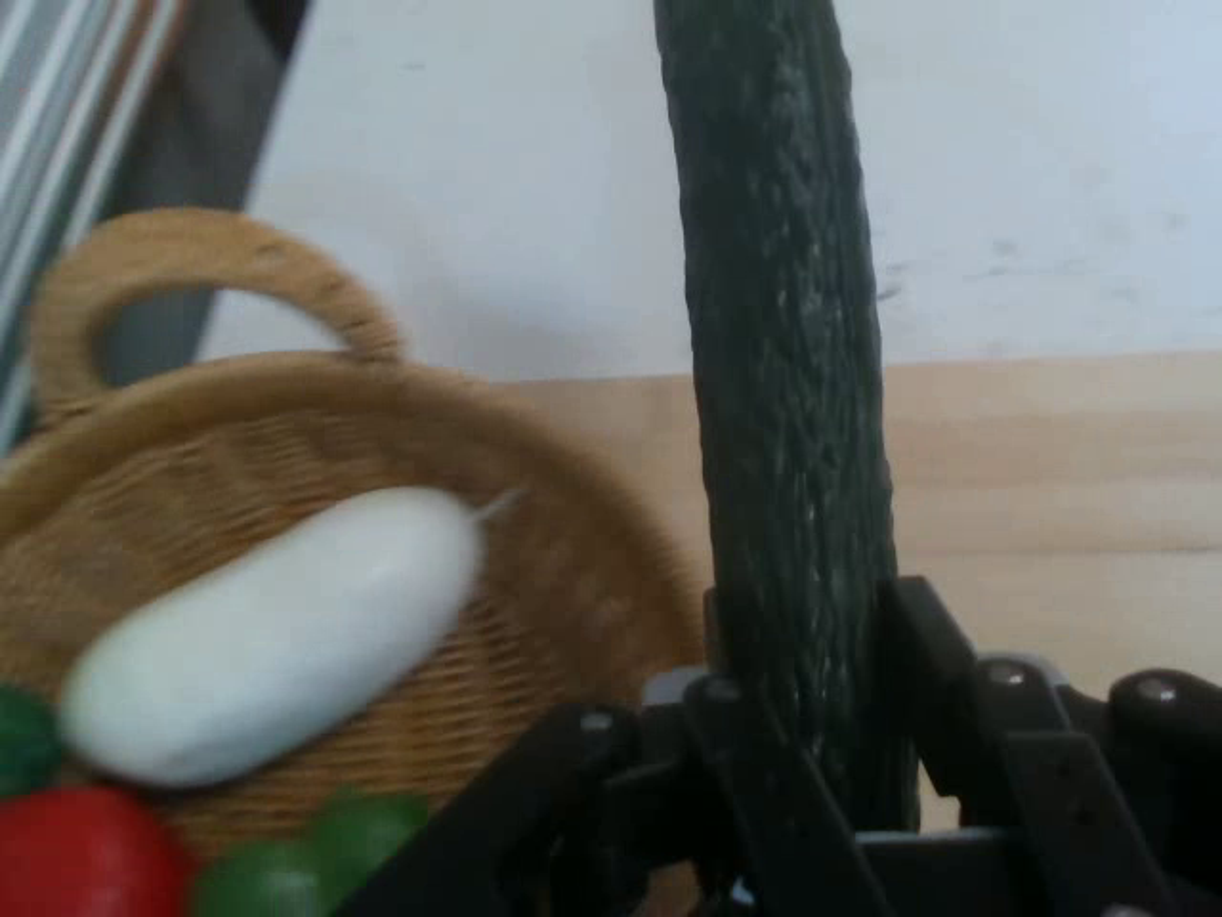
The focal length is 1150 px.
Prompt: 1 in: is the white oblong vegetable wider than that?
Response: Yep.

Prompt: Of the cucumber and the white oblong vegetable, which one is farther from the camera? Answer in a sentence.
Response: As for the white oblong vegetable and the cucumber, the farther away is the white oblong vegetable.

